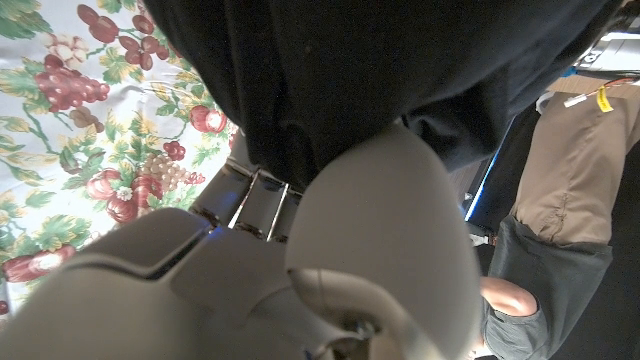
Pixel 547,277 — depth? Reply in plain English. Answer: 90.6 centimeters or so.
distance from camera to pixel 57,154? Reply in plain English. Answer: About 39.5 centimeters from the camera.
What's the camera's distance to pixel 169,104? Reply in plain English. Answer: Estimated at 49.2 centimeters.
